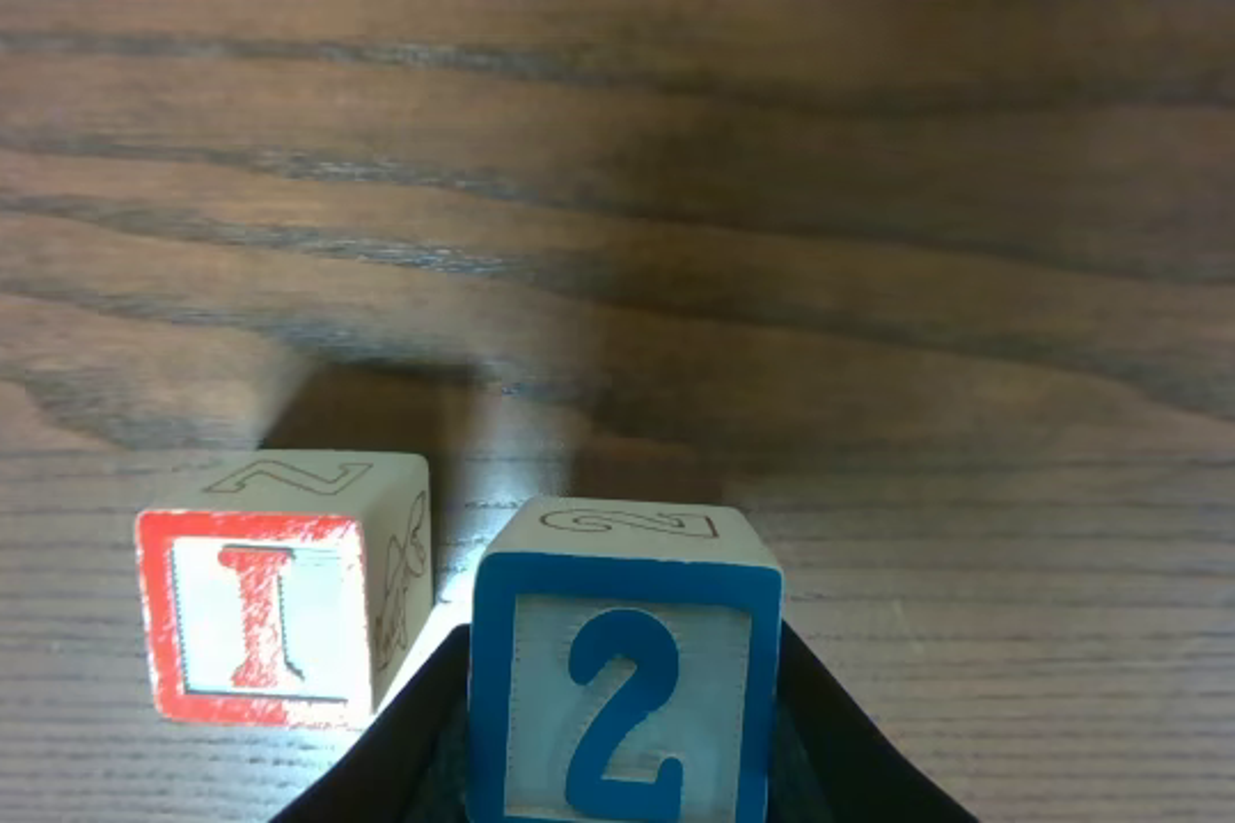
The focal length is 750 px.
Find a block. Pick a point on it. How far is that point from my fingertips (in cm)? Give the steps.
Where the fingertips would meet: pixel (603, 680), depth ≈ 9.5 cm
Block: pixel (628, 590), depth ≈ 7.2 cm
Forward = object depth − fingertip depth = 7.2 − 9.5 = -2.3 cm
Right of the fingertips ≈ 0.3 cm
Down from the fingertips ≈ -1.7 cm
Distance = √(forward² + right² + down²) = √((-2.3)² + 0.3² + (-1.7)²) = 2.9 cm
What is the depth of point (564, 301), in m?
0.116
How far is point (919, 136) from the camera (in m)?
0.109
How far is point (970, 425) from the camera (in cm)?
11.7
